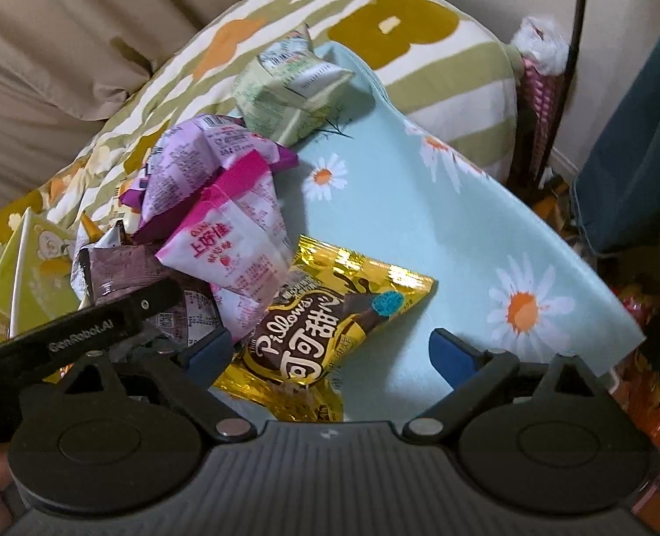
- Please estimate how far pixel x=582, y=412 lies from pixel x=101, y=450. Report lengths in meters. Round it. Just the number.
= 0.10
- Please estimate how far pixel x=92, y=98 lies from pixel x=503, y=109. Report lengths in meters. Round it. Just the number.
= 1.43
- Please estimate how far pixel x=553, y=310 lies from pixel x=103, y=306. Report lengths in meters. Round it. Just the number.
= 0.21
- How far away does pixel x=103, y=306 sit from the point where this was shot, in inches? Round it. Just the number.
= 5
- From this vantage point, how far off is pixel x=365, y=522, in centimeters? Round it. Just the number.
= 4
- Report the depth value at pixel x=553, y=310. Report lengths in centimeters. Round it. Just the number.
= 12
